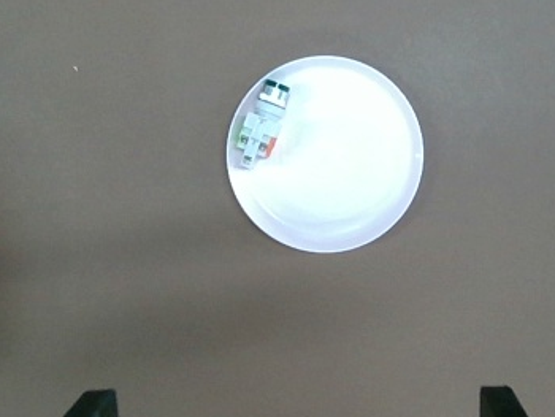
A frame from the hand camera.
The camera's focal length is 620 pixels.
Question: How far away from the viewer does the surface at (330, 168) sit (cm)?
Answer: 58.7

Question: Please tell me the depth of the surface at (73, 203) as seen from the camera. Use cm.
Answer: 61.7

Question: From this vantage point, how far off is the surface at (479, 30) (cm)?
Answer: 56.2

